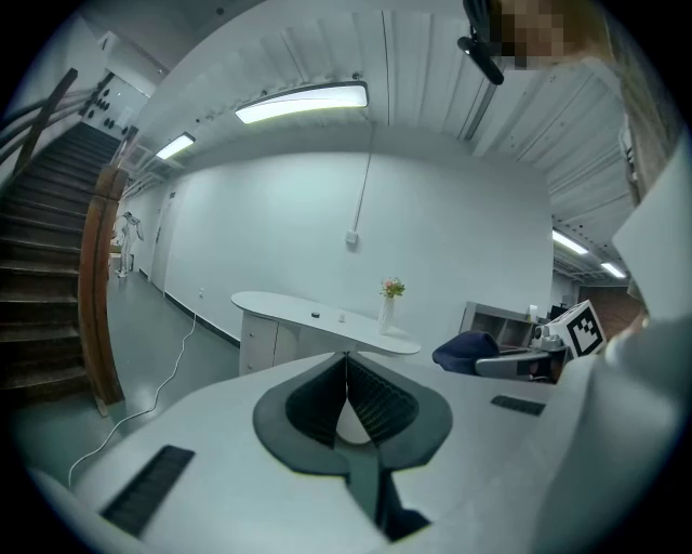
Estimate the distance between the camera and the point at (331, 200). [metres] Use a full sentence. The distance between the lens and the point at (331, 200) is 1.39 m.
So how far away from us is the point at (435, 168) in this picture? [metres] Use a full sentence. The scene depth at the point at (435, 168) is 1.24 m.
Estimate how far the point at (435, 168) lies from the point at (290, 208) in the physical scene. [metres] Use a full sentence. In the real scene, the point at (290, 208) and the point at (435, 168) are separated by 1.41 m, point to point.
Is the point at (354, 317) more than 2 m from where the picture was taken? no
